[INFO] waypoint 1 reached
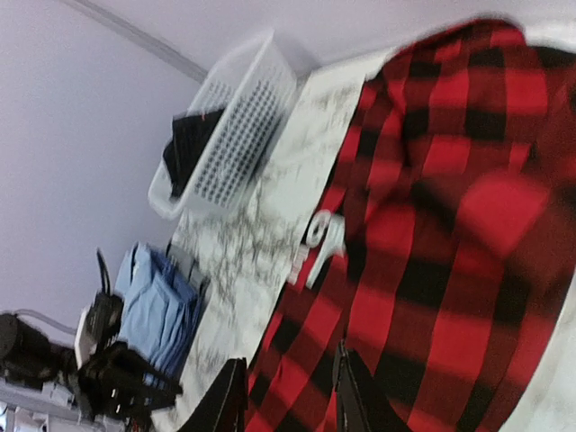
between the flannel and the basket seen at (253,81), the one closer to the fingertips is the flannel.
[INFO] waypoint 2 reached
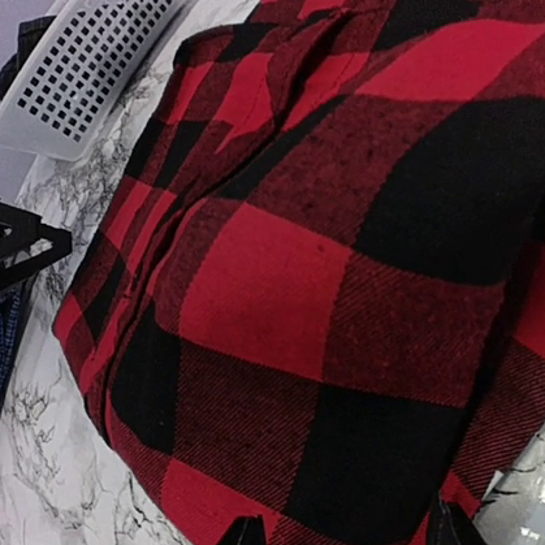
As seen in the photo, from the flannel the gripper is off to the right.
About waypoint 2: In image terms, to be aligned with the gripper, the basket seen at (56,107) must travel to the right.
